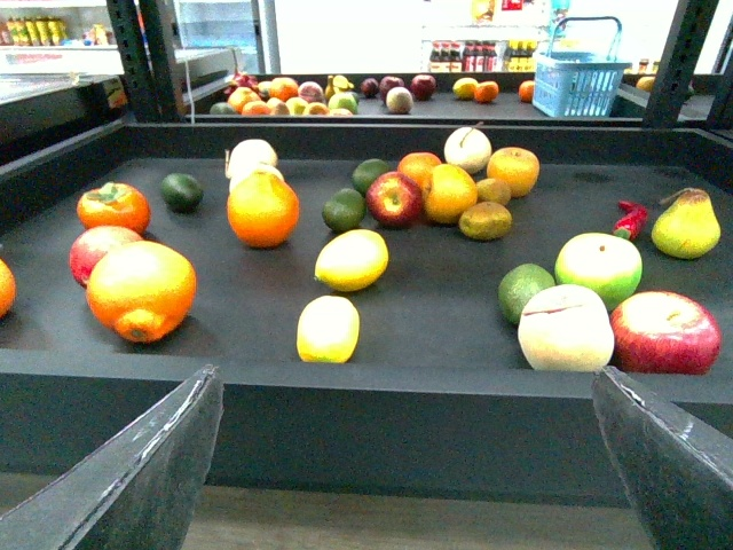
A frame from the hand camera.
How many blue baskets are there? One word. One
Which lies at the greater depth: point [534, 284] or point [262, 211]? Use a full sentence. Between point [262, 211] and point [534, 284], the one that lies farther from the camera is point [262, 211].
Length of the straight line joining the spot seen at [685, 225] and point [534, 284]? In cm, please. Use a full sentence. As the crow flies, the spot seen at [685, 225] to point [534, 284] is 27 centimetres.
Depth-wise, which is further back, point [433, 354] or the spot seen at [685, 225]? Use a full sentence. Between point [433, 354] and the spot seen at [685, 225], the greater distance from the camera belongs to the spot seen at [685, 225].
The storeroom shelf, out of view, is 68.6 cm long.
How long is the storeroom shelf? 68.6 cm
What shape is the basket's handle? An upside-down U
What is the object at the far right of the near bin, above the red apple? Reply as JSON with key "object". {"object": "pear"}
